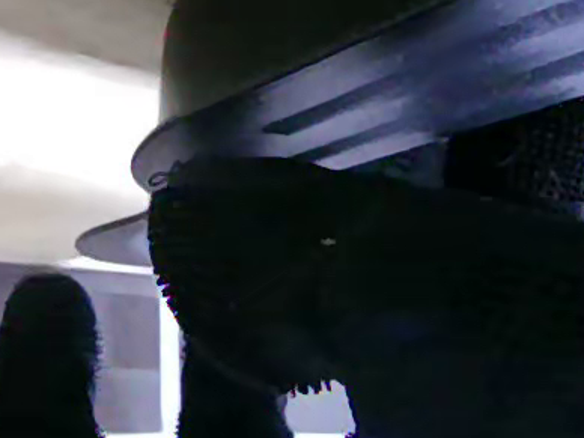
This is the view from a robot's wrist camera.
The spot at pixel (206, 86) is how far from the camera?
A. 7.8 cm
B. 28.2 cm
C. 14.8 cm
C
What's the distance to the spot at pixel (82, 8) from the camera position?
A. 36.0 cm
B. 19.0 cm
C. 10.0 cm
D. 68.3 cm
B
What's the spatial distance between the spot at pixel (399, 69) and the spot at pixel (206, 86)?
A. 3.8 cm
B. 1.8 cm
A
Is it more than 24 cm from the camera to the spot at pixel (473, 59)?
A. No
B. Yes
A
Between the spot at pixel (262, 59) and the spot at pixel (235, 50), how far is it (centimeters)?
1.0 cm.
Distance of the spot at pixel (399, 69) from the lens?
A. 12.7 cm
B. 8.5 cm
A
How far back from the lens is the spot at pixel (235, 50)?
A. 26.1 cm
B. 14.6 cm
B
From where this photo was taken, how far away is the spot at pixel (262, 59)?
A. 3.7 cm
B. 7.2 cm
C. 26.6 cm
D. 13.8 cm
D
